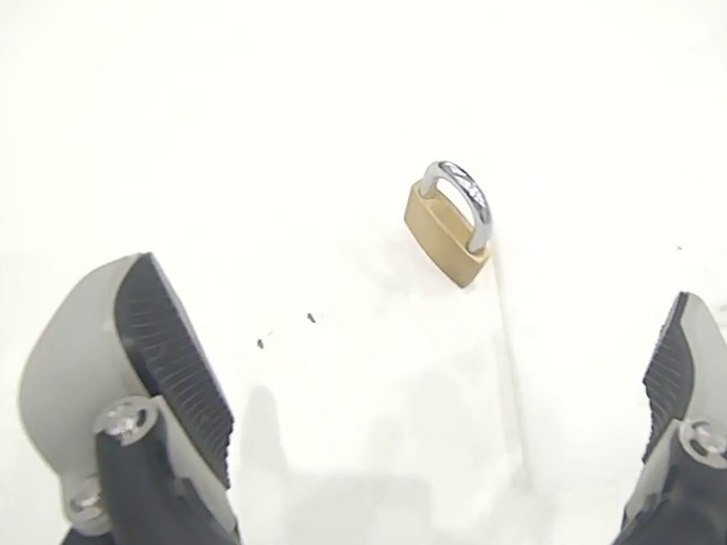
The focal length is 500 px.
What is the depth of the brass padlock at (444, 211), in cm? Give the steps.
Real span: about 4.3 cm
Endpoints: (415, 183), (488, 255)
Span in the image = sqrt((488 - 415)^2 + (255 - 183)^2) = 103 px
Depth = focal length * real span / span in the image = 500 * 4.3 / 103 = 20.9 cm
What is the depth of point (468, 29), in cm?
28.7
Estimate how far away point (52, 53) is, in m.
0.24
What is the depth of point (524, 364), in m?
0.22
